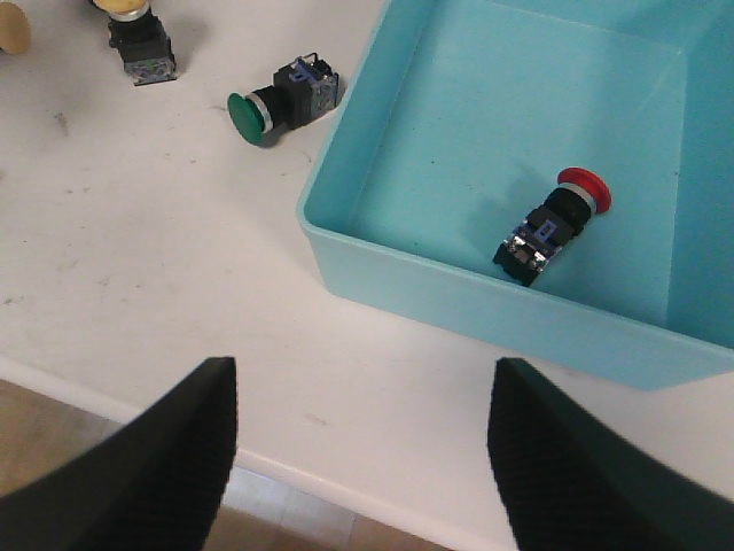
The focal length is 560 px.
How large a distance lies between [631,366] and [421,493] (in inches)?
5.43

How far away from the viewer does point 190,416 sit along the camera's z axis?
0.288 ft

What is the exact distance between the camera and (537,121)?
434 millimetres

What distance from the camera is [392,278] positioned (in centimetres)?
30.6

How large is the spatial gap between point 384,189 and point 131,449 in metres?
0.338

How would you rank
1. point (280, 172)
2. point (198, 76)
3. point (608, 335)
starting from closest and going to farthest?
point (608, 335) → point (280, 172) → point (198, 76)

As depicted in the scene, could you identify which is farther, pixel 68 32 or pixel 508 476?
pixel 68 32

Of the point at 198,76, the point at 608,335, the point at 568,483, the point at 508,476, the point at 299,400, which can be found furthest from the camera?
the point at 198,76

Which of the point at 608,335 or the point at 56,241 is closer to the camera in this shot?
the point at 608,335

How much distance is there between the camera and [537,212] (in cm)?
35.7

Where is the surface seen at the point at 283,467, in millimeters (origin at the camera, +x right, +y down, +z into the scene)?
(-46, 119, 328)

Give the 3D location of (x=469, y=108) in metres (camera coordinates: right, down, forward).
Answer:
(0.082, -0.119, 0.437)

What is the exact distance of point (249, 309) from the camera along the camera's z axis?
14.42 inches

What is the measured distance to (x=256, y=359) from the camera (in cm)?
35.3

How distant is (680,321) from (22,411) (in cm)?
105.2

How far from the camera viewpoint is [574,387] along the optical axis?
1.159ft

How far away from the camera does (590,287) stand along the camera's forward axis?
14.84 inches

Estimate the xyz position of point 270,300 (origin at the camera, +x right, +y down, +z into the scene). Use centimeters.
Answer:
(-6.1, 2.5, 36.9)

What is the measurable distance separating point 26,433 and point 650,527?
114.1 centimetres

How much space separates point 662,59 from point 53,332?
19.50 inches

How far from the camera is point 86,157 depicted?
40.9 cm

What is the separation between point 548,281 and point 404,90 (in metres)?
0.185

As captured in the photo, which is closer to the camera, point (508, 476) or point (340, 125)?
point (508, 476)
